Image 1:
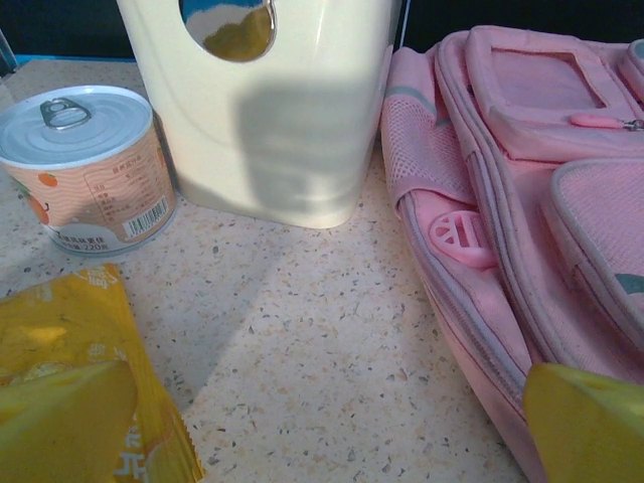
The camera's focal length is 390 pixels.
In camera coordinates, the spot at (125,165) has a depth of 18.9 cm.
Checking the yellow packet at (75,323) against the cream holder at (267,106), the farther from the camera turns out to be the cream holder.
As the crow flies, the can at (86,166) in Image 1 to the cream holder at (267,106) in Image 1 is 8.7 cm.
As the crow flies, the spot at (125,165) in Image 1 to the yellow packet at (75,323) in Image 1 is 8.4 cm.
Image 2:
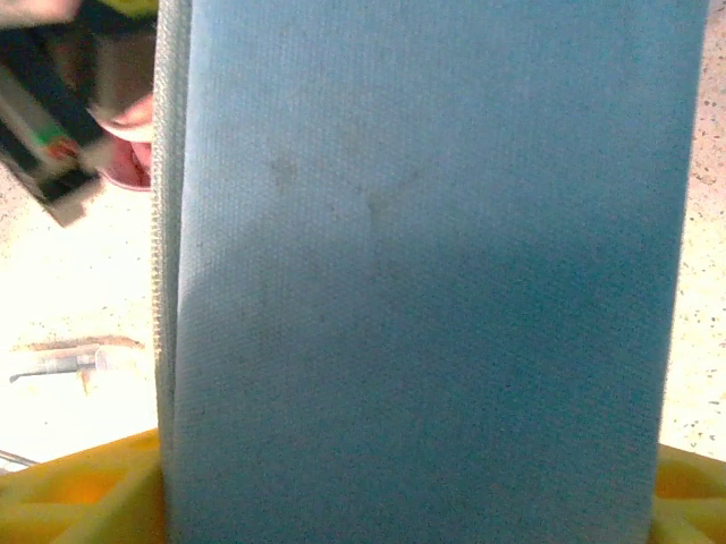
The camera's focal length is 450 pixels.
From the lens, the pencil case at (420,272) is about 5.6 cm away.
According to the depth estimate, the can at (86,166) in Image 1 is 17.6 cm from the camera.
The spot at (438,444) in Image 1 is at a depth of 15.6 cm.
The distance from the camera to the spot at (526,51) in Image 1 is 30.7 cm.
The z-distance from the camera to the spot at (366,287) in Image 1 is 20.9 cm.
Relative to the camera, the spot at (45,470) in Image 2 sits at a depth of 7.0 cm.
